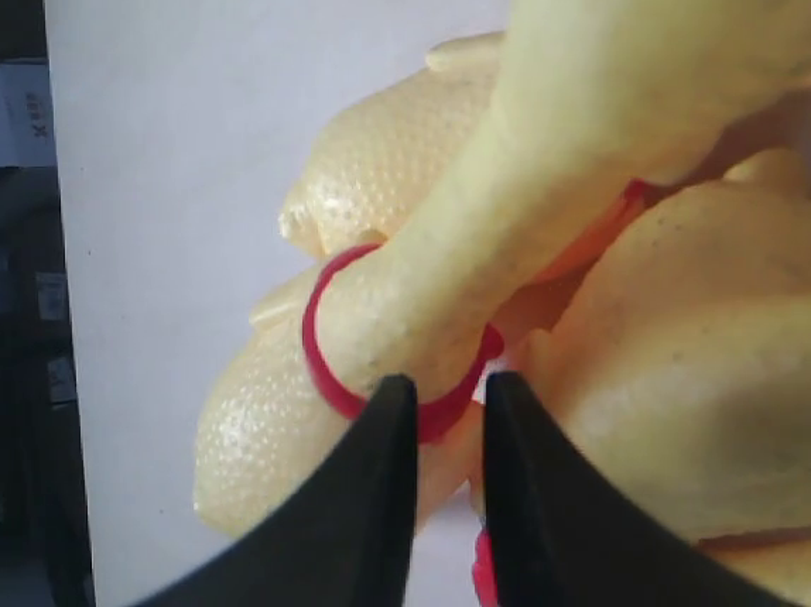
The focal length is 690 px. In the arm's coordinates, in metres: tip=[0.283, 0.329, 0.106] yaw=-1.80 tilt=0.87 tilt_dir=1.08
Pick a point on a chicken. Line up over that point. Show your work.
Chicken: at (637, 99)
Spot straight below the gripper: (615, 363)
Gap right in the picture ≈ 0.038 m
Gap up in the picture ≈ 0.054 m
Picture right, in the arm's axes = (cos(yaw), sin(yaw)) = (cos(-1.80), sin(-1.80)) = (-0.227, -0.974)
Picture up, in the arm's axes = (-sin(yaw), cos(yaw)) = (0.974, -0.227)
Move = gap right × picture right + gap up × picture up = 0.038 × (-0.227, -0.974) + 0.054 × (0.974, -0.227) = (0.044, -0.049) m
Goal = tip + move = (0.283, 0.329) + (0.044, -0.049) = (0.327, 0.280) m
Length of the move = √(0.044² + (-0.049)²) = 0.066 m
Lined up before moving (within 0.02 m)? 0.066 ≥ 0.02, so no
